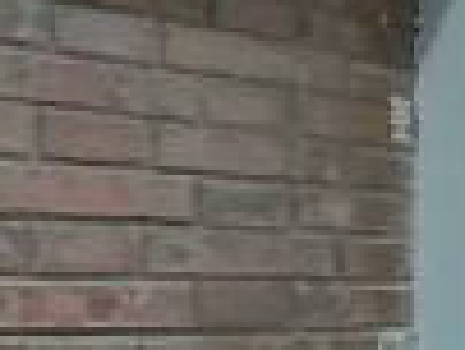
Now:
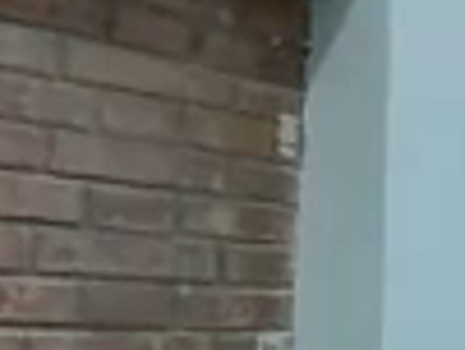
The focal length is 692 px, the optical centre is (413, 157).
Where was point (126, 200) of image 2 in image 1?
[238, 194]
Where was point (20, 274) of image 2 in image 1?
[130, 277]
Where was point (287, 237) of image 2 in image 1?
[405, 227]
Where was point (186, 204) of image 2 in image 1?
[300, 196]
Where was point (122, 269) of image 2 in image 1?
[236, 268]
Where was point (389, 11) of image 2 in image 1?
out of view
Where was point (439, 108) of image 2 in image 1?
out of view
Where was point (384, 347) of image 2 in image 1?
out of view
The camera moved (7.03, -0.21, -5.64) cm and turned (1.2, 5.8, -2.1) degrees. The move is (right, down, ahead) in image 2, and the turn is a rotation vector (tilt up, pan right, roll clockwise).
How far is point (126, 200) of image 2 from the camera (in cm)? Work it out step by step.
Match in image 1: (238, 194)
Lens distortion: too large to triangulate
Depth: about 79.9 cm
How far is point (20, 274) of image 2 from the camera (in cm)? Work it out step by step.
Match in image 1: (130, 277)
Lens distortion: too large to triangulate
Depth: about 70.5 cm
